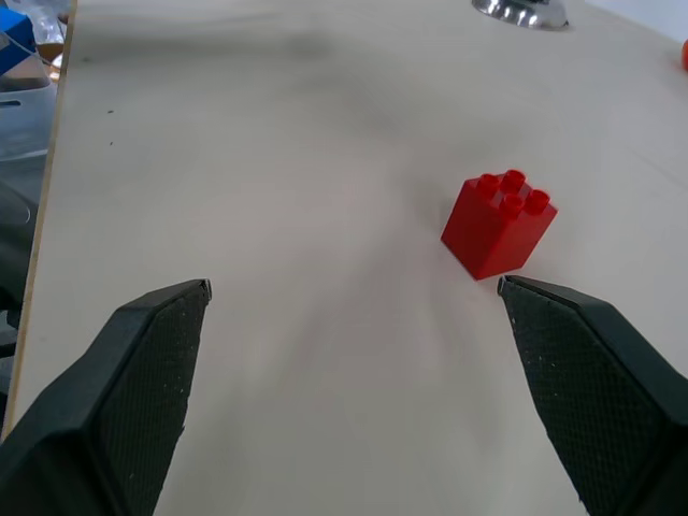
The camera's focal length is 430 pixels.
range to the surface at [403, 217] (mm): 238
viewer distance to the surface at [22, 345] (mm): 159
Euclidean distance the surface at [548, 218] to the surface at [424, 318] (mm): 76
